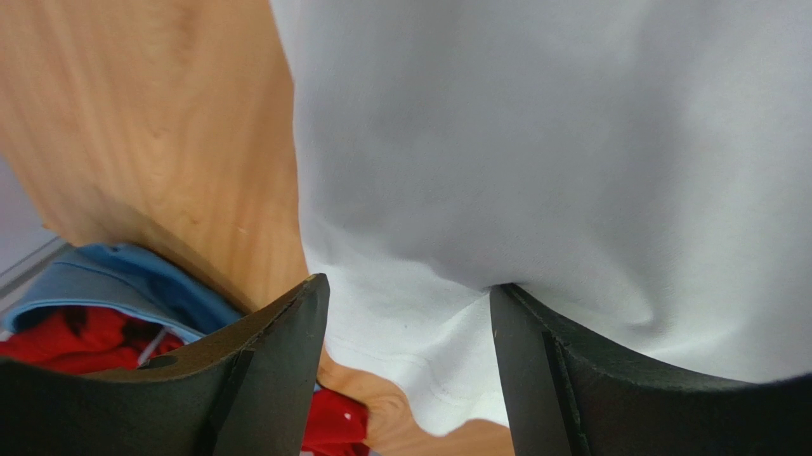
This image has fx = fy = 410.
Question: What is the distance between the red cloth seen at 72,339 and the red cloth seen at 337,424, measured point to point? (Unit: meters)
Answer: 0.186

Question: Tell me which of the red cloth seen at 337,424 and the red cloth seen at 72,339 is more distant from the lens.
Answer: red cloth seen at 337,424

